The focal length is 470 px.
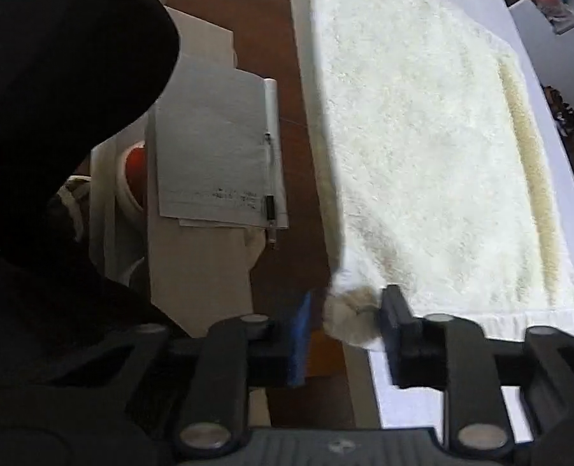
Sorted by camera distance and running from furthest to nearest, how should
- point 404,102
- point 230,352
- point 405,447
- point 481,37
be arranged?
1. point 481,37
2. point 404,102
3. point 230,352
4. point 405,447

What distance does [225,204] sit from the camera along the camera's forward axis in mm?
534

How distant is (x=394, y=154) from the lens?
0.695 feet

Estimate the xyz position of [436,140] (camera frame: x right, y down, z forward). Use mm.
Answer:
(80, -50, 243)

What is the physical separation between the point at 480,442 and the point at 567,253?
1.115 ft

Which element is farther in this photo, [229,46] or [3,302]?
[229,46]

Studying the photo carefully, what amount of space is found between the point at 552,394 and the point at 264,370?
0.184ft

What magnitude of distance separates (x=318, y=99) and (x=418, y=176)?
0.064m

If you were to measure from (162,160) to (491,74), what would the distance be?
1.141 feet

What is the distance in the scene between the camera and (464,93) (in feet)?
0.961

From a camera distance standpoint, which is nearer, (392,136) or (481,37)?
(392,136)

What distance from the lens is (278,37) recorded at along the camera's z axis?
1.225 metres

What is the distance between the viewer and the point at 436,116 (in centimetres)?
25.4

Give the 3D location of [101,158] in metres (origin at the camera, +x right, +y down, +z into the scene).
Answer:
(-0.257, -0.097, 0.610)

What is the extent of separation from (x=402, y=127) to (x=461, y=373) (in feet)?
0.558

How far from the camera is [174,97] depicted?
544 millimetres

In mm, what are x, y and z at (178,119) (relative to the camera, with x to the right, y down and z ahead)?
(-130, -131, 536)

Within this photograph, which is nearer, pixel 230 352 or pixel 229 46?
pixel 230 352

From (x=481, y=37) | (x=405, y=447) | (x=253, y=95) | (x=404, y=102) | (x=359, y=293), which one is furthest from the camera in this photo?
(x=253, y=95)

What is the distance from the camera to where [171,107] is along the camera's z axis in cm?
53.5

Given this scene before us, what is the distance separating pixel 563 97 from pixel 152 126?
3069mm

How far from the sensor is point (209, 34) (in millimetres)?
632

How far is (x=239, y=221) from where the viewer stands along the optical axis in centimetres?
53.6
